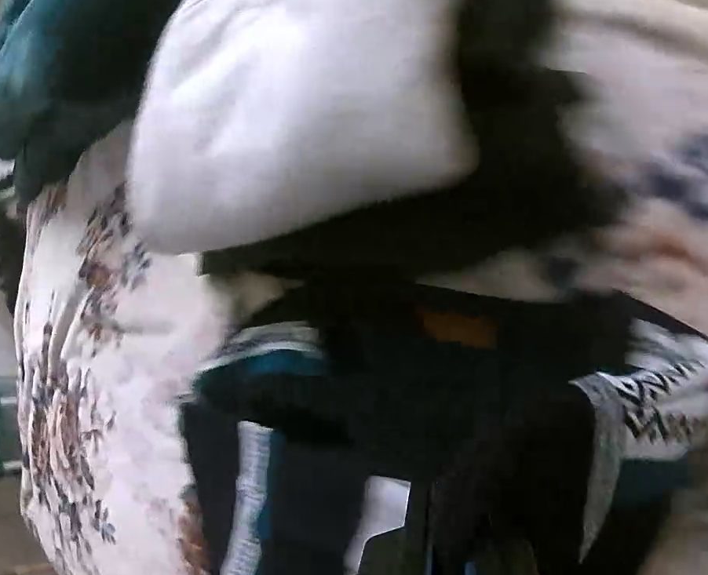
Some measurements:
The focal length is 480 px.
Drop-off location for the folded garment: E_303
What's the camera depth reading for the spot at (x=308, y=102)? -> approx. 21.8 centimetres
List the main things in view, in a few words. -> Floral fabric, folded clothes, dark patterned garment, gripper
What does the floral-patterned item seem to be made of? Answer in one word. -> Fabric
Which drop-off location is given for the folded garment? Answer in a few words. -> Location E_303
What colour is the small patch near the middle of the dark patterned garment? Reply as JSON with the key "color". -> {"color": "orange"}
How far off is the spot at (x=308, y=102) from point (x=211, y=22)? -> approx. 17.6 centimetres
